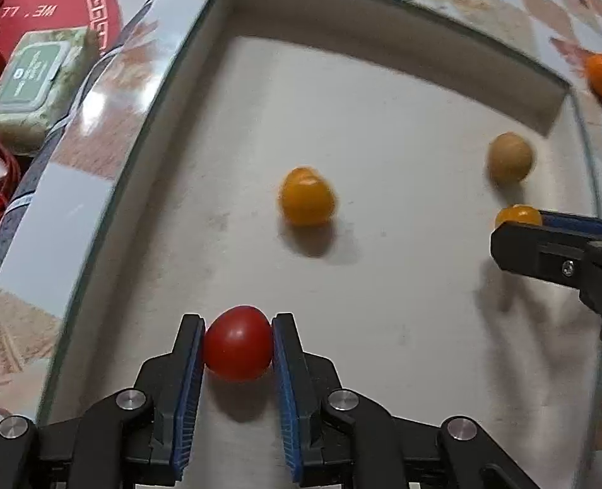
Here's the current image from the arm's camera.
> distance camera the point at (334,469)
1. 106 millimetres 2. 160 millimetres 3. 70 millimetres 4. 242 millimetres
3
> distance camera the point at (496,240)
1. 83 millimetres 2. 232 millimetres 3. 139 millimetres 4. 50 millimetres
3
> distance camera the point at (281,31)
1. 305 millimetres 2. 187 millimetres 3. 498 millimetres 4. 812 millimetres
2
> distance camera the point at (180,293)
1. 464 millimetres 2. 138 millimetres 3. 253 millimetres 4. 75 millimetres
2
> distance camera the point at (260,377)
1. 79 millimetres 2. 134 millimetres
2
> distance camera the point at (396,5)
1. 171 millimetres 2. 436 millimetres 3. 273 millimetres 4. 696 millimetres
1
